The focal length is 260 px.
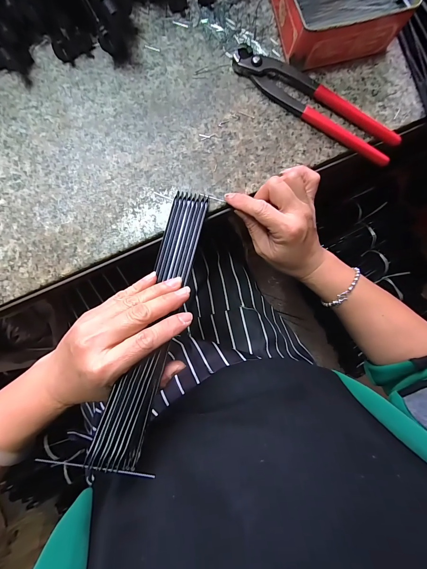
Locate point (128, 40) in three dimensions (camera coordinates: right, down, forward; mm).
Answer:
(-91, -261, 281)

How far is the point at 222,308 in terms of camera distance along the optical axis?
42.0 cm

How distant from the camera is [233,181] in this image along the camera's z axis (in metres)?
0.287

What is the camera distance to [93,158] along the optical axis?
283mm

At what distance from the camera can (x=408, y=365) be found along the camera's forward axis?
28.6 centimetres

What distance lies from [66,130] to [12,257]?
14.7 centimetres

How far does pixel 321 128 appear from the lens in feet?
0.942

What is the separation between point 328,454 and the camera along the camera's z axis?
0.683 feet

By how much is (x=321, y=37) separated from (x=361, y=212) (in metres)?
0.736

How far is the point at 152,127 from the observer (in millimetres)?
285

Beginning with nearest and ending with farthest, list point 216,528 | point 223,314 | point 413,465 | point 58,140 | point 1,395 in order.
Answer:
point 216,528 → point 413,465 → point 1,395 → point 58,140 → point 223,314

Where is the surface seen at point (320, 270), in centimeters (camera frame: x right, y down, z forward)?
(12.4, -1.6, 30.5)

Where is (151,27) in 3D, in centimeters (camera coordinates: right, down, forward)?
(-6.6, -27.6, 28.3)

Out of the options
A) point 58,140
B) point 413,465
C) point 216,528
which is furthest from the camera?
point 58,140

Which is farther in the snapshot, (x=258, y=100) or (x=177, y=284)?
(x=258, y=100)

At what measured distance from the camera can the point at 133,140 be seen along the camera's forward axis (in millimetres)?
283

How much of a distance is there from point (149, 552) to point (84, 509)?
0.357 feet

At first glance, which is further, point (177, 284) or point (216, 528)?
point (177, 284)

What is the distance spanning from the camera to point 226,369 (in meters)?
0.340

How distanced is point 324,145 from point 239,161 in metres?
0.097

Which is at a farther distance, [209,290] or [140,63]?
[209,290]

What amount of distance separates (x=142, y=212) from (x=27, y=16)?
7.95 inches

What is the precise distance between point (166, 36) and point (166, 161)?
134 millimetres
